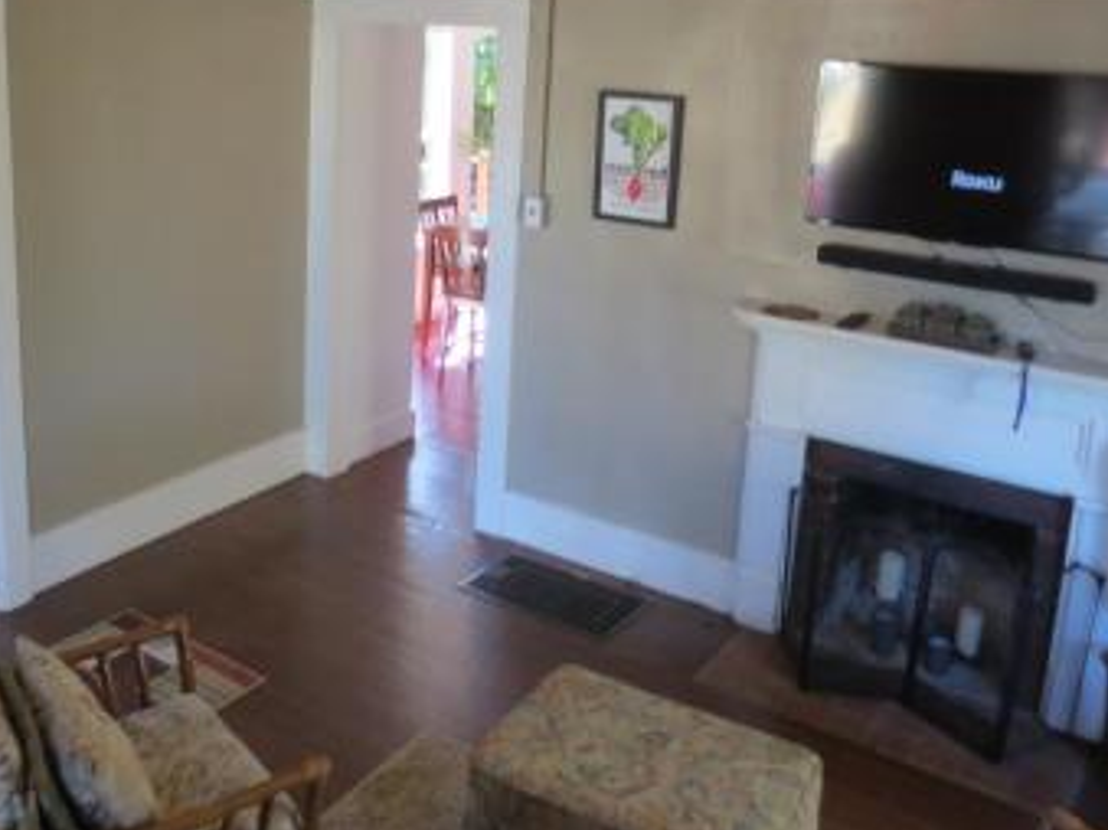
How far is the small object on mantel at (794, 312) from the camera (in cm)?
382.6
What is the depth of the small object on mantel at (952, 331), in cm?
352.4
